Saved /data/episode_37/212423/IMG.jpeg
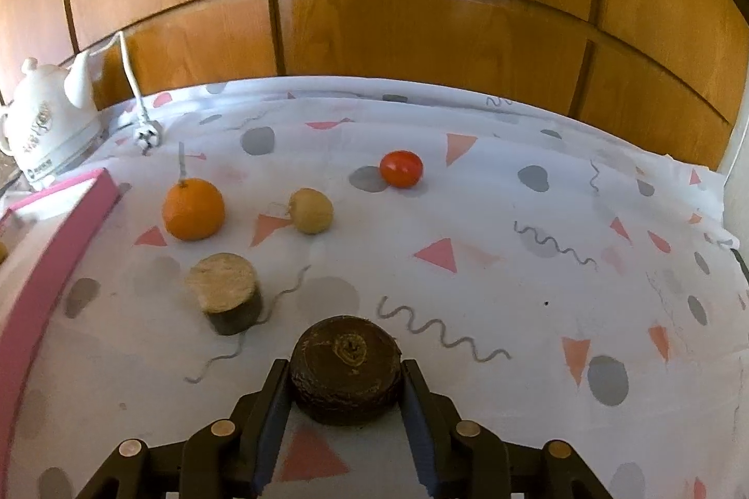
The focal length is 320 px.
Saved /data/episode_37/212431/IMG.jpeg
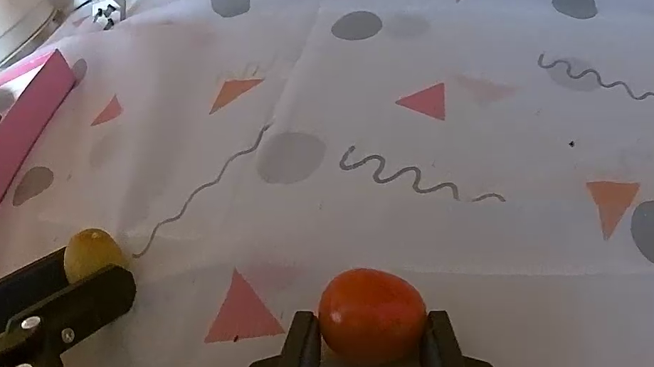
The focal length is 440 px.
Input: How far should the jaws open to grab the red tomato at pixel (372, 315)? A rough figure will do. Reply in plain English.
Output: It's about 29 mm across.
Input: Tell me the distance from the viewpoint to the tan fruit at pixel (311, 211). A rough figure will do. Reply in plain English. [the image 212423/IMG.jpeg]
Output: It's about 175 mm away.
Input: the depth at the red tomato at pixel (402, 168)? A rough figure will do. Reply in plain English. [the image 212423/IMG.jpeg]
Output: 207 mm or so.
